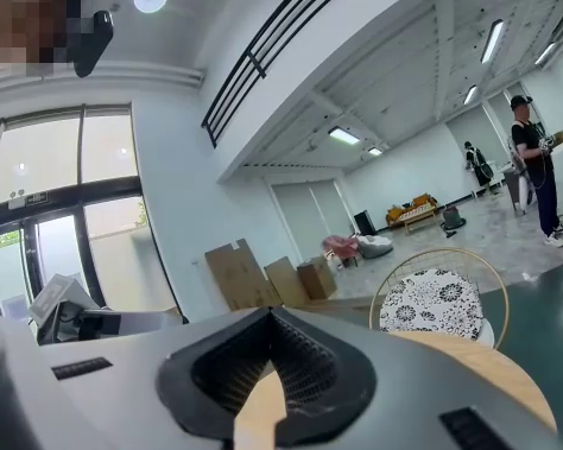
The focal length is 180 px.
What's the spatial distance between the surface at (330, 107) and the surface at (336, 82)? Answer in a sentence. The distance from the surface at (330, 107) to the surface at (336, 82) is 1.1 ft.
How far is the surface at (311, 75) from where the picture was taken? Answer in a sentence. The surface at (311, 75) appears at a camera distance of 4.5 ft.
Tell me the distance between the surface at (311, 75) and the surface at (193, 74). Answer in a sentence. Measured in 3D, the distance from the surface at (311, 75) to the surface at (193, 74) is 9.2 ft.
